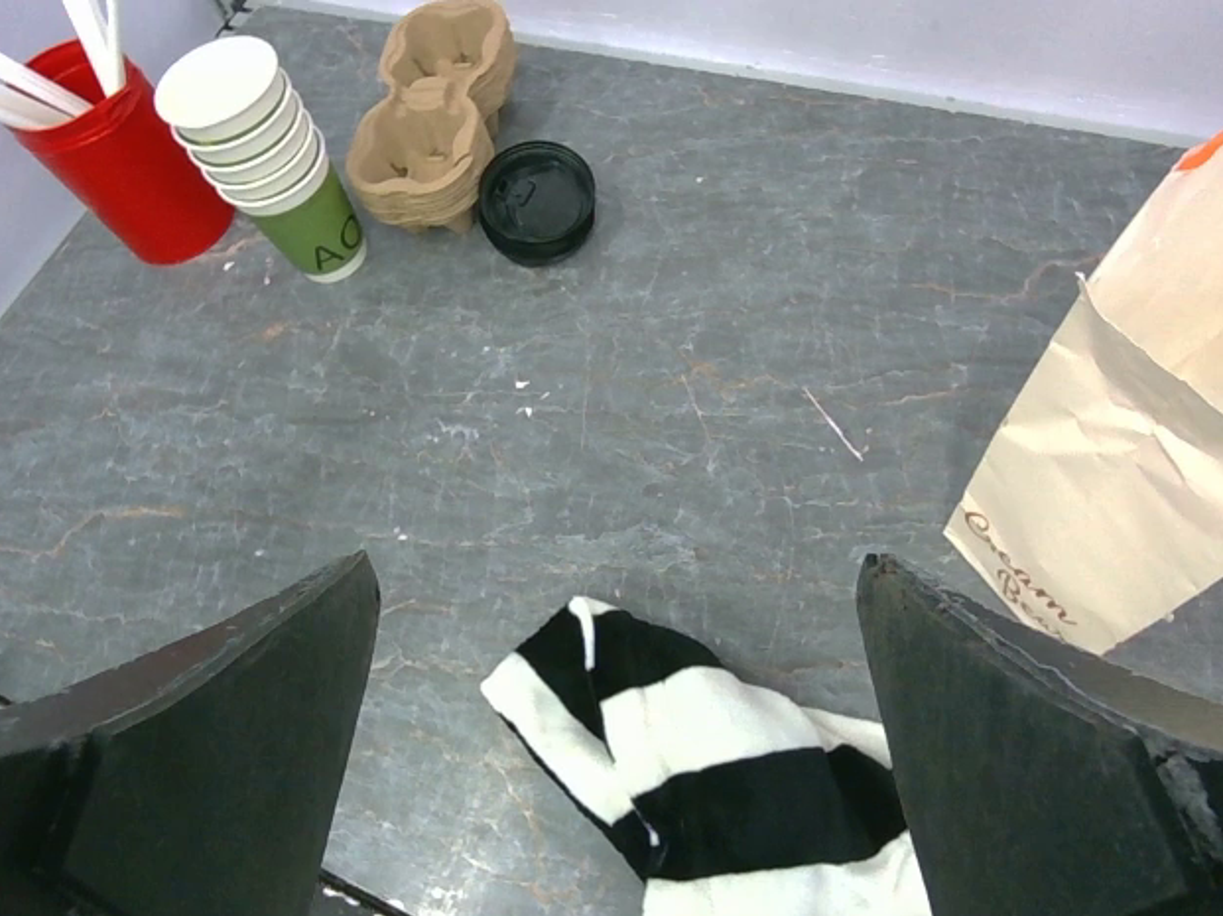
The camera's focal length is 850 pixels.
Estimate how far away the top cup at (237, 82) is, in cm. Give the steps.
Real span ≈ 8.6 cm
Endpoints: (163, 119), (278, 62)
Span in the image = √((278 - 163)² + (119 - 62)²) = 128 px
Distance = focal length · real span / span in the image = 850 · 8.6 / 128 = 57.1 cm
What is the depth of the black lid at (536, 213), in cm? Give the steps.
Real span ≈ 10.1 cm
Endpoints: (536, 142), (536, 264)
Span in the image = 264 - 142 = 122 px
Distance = focal length · real span / span in the image = 850 · 10.1 / 122 = 70.4 cm
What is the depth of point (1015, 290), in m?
0.614
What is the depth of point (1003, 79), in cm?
68.4
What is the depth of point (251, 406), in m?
0.679
